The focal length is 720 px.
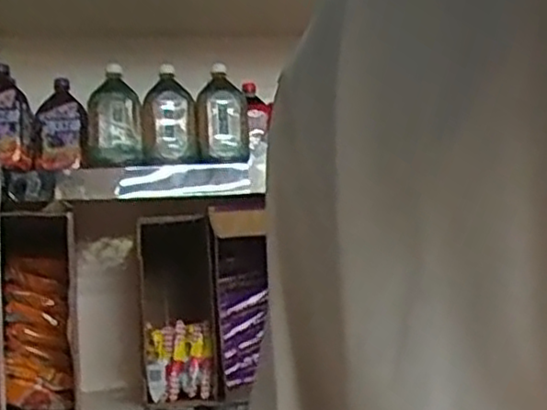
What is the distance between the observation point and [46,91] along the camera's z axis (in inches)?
57.81

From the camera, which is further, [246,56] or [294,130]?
[246,56]

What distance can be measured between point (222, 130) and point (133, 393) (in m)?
0.848

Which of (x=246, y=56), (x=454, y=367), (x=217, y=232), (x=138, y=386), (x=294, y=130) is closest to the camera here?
(x=454, y=367)

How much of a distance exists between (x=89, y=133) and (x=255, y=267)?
426mm

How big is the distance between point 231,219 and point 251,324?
296mm

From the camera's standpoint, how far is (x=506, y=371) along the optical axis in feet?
0.630

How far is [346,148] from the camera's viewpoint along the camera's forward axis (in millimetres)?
256

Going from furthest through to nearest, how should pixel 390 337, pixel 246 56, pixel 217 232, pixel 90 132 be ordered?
pixel 246 56
pixel 90 132
pixel 217 232
pixel 390 337

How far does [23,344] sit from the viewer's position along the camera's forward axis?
4.759ft

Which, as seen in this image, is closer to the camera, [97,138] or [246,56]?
[97,138]

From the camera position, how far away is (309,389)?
29.5 centimetres

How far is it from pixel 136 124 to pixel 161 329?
0.381 metres

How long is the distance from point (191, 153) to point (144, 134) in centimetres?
9.4

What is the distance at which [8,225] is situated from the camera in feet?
3.992

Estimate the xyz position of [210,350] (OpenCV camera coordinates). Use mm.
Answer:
(-114, 262, 1303)

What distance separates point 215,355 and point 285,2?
2.622 feet

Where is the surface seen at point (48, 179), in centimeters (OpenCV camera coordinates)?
(-43.2, -4.8, 139.3)

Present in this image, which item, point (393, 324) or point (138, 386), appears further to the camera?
point (138, 386)

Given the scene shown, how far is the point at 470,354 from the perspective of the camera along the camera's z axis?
203mm

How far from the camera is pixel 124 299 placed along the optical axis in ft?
5.993

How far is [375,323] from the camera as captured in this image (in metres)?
0.236

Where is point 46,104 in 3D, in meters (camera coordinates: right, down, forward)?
(-0.454, -0.201, 1.452)
